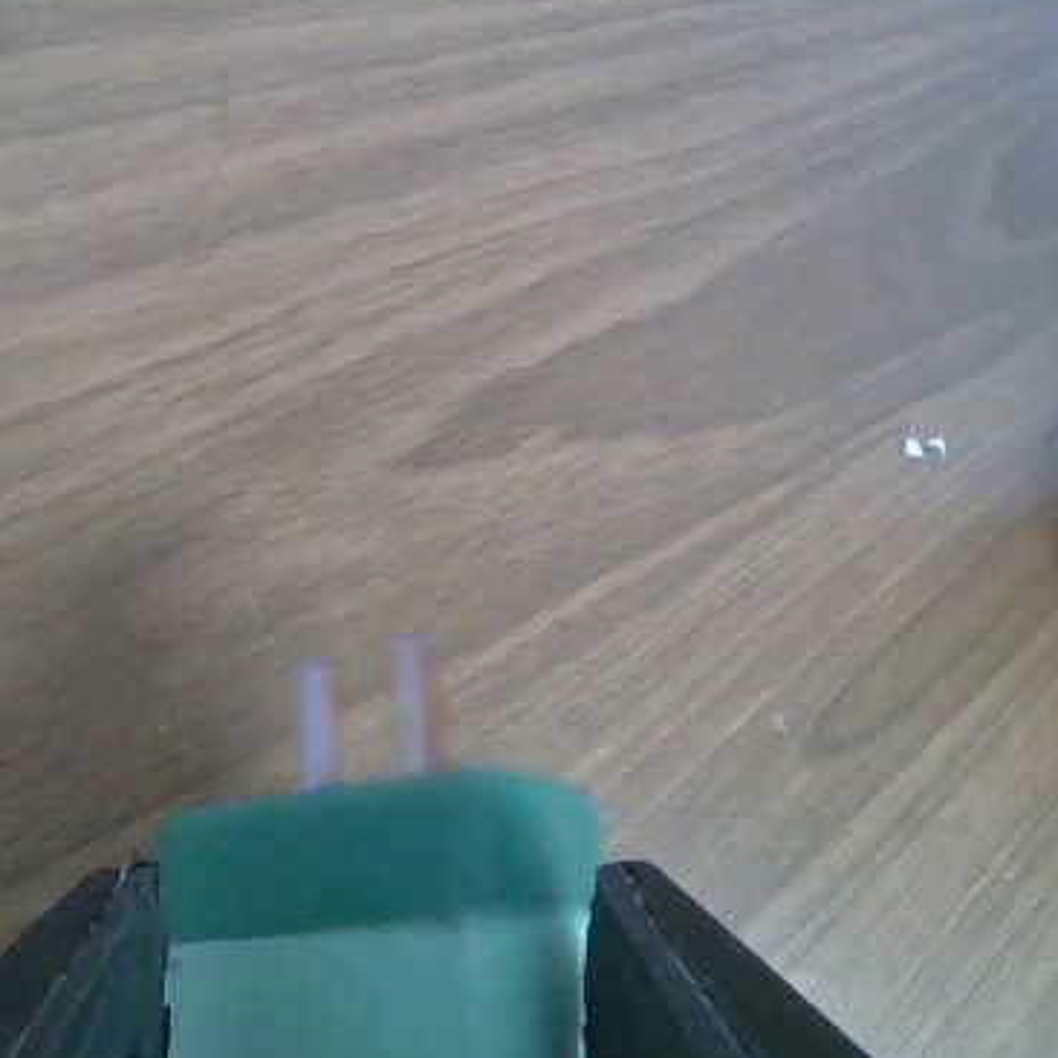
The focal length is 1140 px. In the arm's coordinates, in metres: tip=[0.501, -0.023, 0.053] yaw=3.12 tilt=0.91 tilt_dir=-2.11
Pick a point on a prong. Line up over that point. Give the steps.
Prong: at (319, 721)
Where the gripper would land: (371, 936)
Gap right in the picture ~ 0.016 m (measured parallel to the ground, though from here the point appears left of the landing spot)
Gap up in the picture ~ 0.023 m
Picture right, in the arm's axes = (cos(yaw), sin(yaw)) = (cos(3.12), sin(3.12)) = (-1.000, 0.022)
Picture up, in the arm's axes = (-sin(yaw), cos(yaw)) = (-0.022, -1.000)
Move = gap right * picture right + gap up * picture up = 0.016 * (-1.000, 0.022) + 0.023 * (-0.022, -1.000) = (-0.017, -0.023) m
Target = tip + move = (0.501, -0.023) + (-0.017, -0.023) = (0.484, -0.046) m
Length of the move = sqrt((-0.017)**2 + (-0.023)**2) = 0.029 m
Lined up before the move (within 0.02 m)? 0.029 >= 0.02, so no
